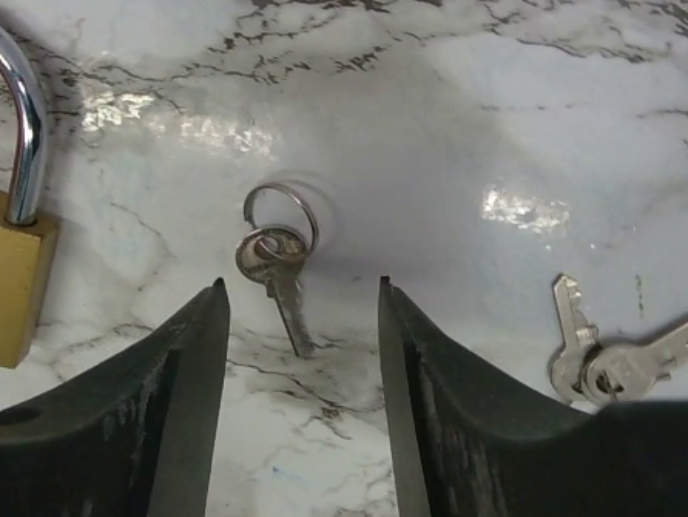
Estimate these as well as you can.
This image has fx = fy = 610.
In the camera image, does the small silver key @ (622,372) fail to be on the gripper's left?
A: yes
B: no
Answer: A
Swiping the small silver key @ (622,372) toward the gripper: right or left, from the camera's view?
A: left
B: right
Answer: A
